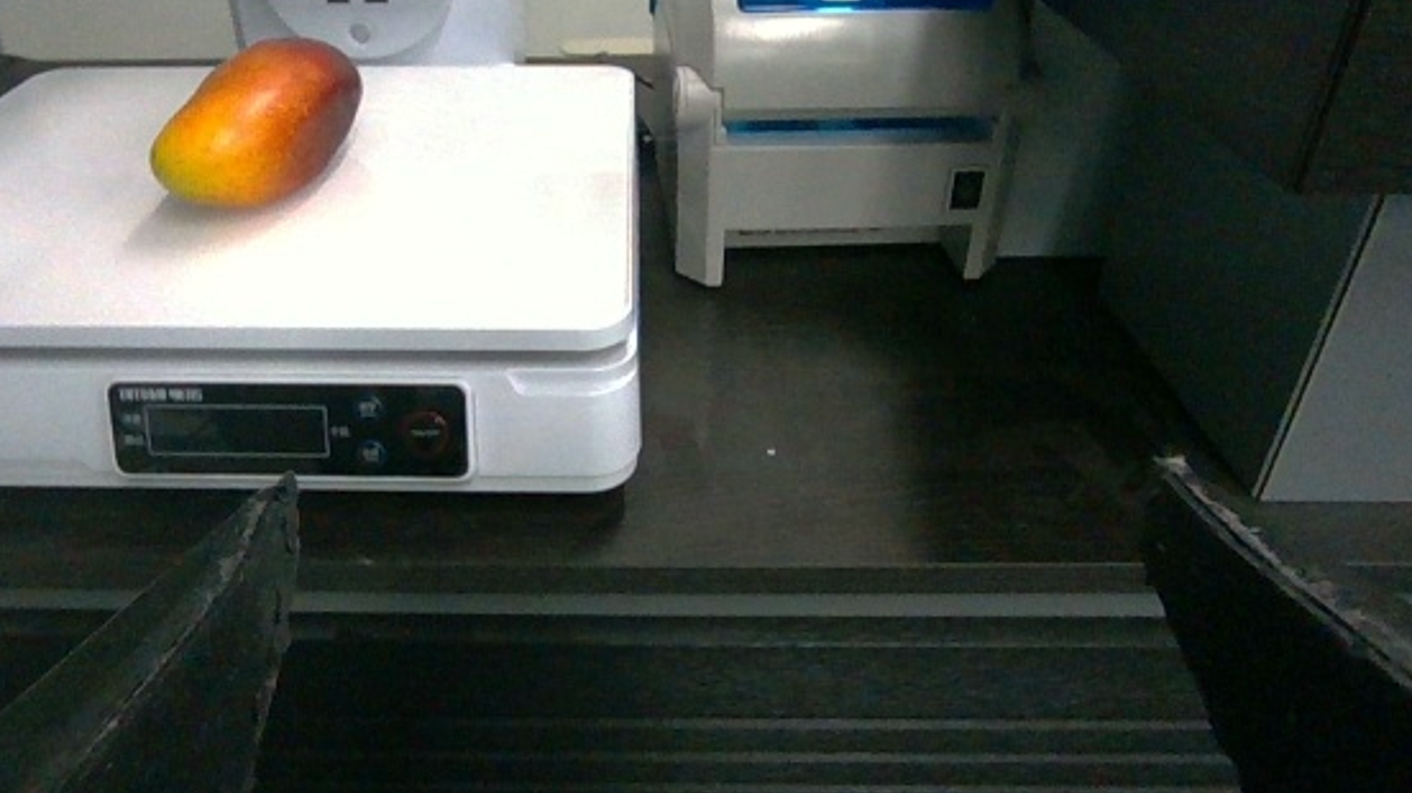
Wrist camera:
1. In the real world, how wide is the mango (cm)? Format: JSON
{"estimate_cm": 6.1}
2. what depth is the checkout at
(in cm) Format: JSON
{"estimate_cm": 42.0}
